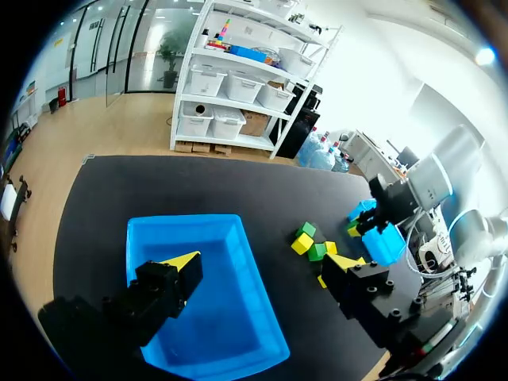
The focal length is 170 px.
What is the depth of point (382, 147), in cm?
258.6
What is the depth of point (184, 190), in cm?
32.3
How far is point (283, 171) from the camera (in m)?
0.513
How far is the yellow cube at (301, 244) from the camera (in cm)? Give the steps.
Physical size ≈ 4.3 cm
Edges: (295, 251), (310, 236)
Size in the image = √((310 - 295)² + (251 - 236)²) = 21 px
Distance from the camera = focal length · physical size / size in the image = 170 · 4.3 / 21 = 34.8 cm
